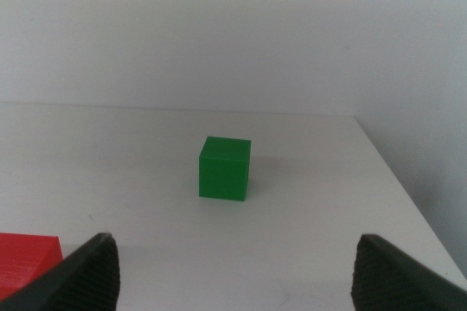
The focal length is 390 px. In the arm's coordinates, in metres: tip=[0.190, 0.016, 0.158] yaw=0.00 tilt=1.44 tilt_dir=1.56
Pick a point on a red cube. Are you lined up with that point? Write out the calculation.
Red cube: at (6, 269)
Spot straight below the gripper: below the picture
Offset right in the picture ≈ -0.144 m
Offset up in the picture ≈ 0.110 m
Picture right, in the arm's axes = (cos(yaw), sin(yaw)) = (cos(0.00), sin(0.00)) = (1.000, 0.000)
Picture up, in the arm's axes = (-sin(yaw), cos(yaw)) = (0.000, 1.000)
Move = offset right × picture right + offset up × picture up = -0.144 × (1.000, 0.000) + 0.110 × (0.000, 1.000) = (-0.144, 0.110) m
Target = tip + move = (0.190, 0.016) + (-0.144, 0.110) = (0.046, 0.126) m
Length of the move = √((-0.144)² + 0.110²) = 0.181 m
Lined up (within 0.02 m)? 0.181 ≥ 0.02, so no
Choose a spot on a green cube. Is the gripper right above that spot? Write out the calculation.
Green cube: at (226, 168)
Spot straight below the gripper: below the picture
Offset right in the picture ≈ 0.008 m
Offset up in the picture ≈ 0.268 m
Picture right, in the arm's axes = (cos(yaw), sin(yaw)) = (cos(0.00), sin(0.00)) = (1.000, 0.000)
Picture up, in the arm's axes = (-sin(yaw), cos(yaw)) = (0.000, 1.000)
Move = offset right × picture right + offset up × picture up = 0.008 × (1.000, 0.000) + 0.268 × (0.000, 1.000) = (0.008, 0.268) m
Target = tip + move = (0.190, 0.016) + (0.008, 0.268) = (0.198, 0.284) m
Length of the move = √(0.008² + 0.268²) = 0.268 m
Lined up (within 0.02 m)? 0.268 ≥ 0.02, so no
